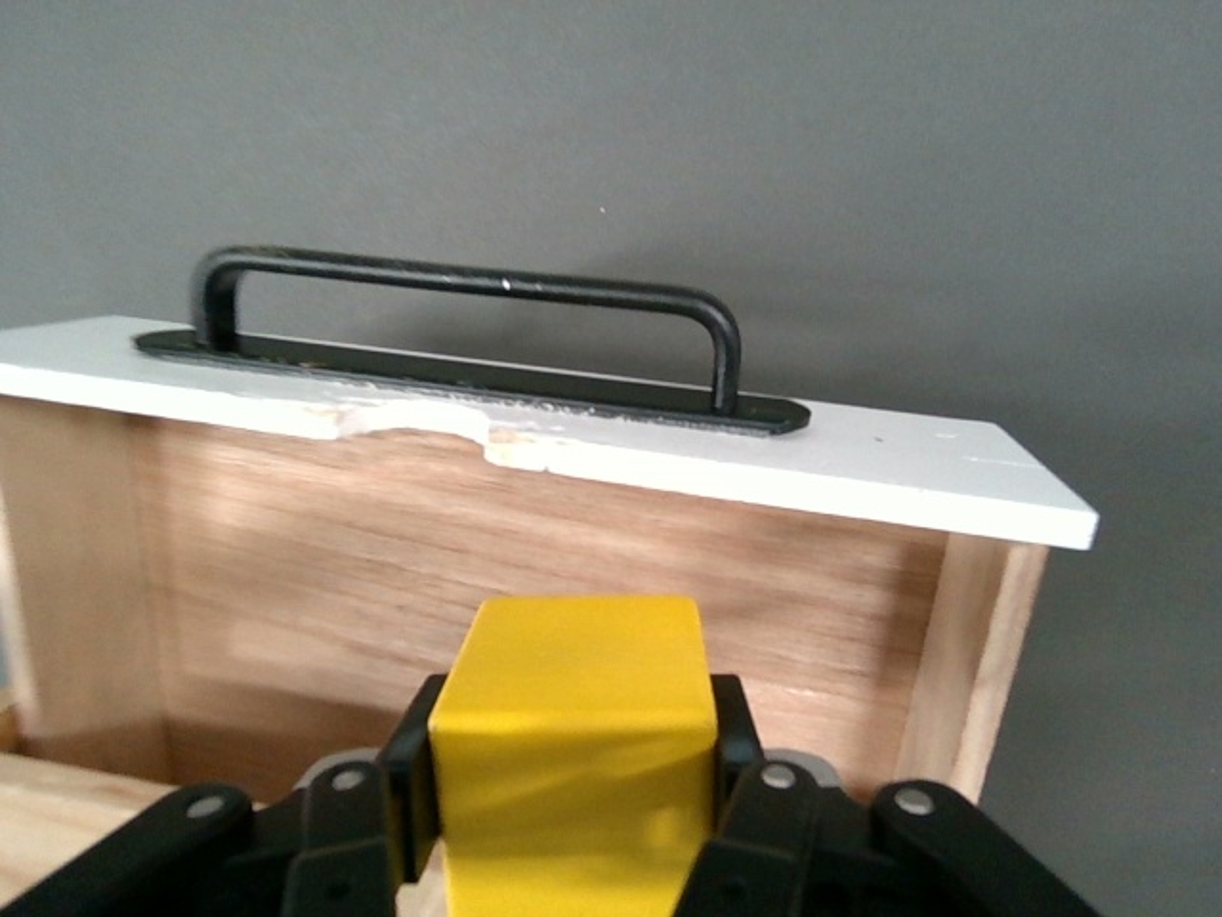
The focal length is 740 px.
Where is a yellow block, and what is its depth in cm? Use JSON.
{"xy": [575, 715], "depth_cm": 12.8}
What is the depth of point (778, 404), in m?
0.21
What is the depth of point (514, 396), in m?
0.20
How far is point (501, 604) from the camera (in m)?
0.16
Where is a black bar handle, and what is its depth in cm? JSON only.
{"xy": [214, 285], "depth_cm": 21.7}
